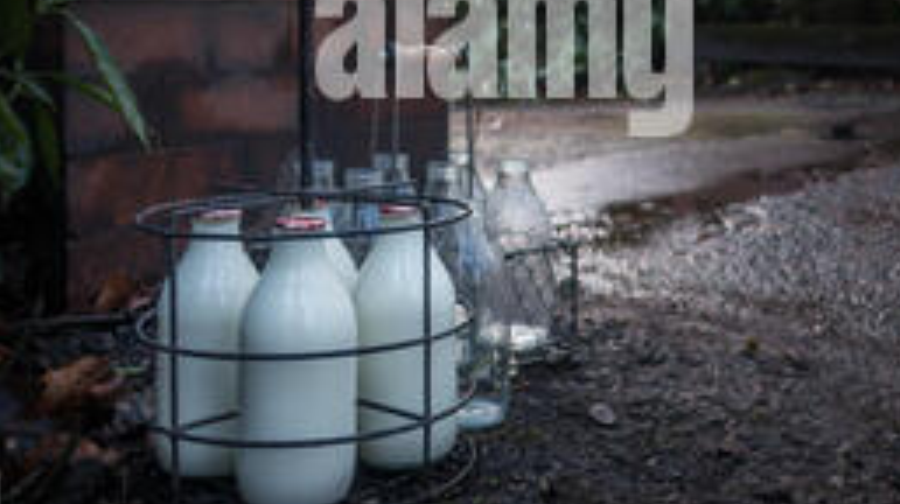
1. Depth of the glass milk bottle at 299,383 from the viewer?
112.4 centimetres
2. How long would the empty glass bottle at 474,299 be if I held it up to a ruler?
23.1 centimetres
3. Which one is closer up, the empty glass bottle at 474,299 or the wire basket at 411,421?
the wire basket
